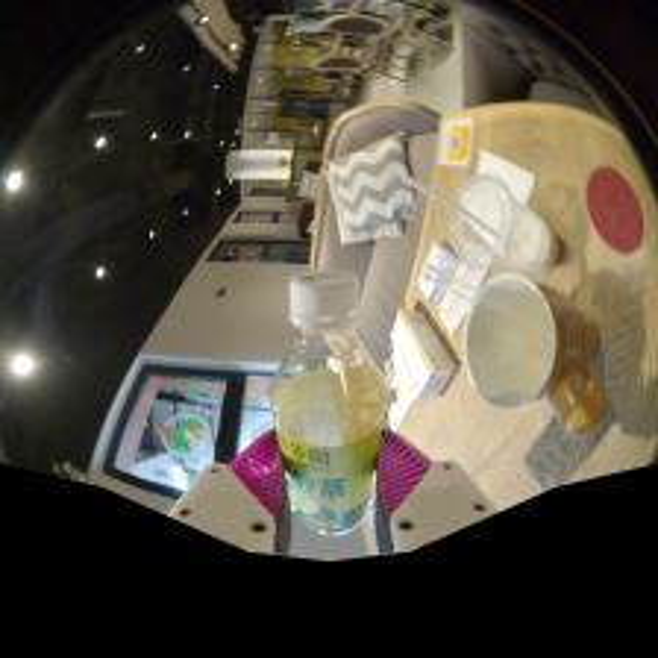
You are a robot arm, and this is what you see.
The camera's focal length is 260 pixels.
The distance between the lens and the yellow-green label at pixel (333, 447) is 9.9 cm.
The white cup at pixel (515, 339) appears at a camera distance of 17.0 cm.
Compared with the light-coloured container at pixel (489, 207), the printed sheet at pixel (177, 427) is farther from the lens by 136.5 cm.
